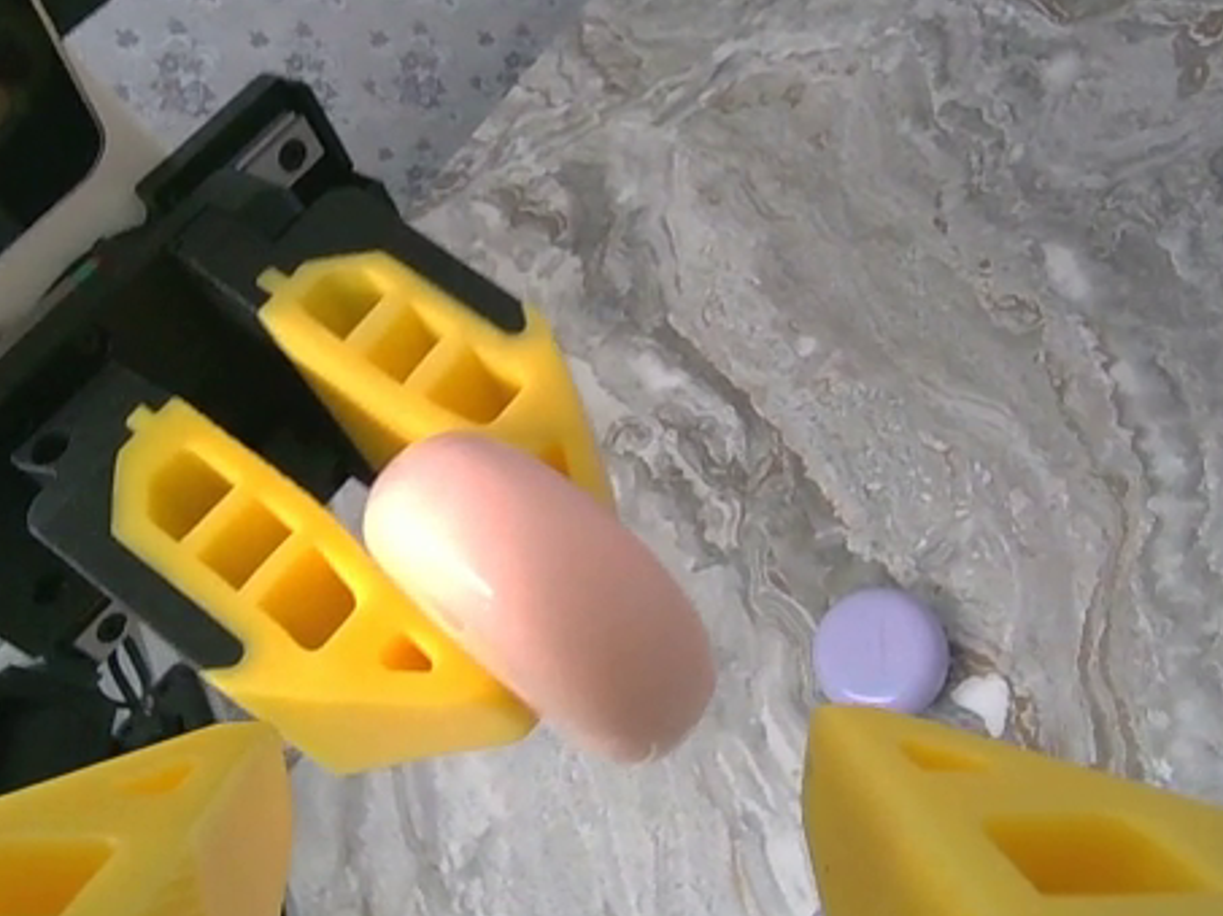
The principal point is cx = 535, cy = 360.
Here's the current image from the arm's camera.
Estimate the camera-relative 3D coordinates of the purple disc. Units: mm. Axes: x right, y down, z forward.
(125, 103, 380)

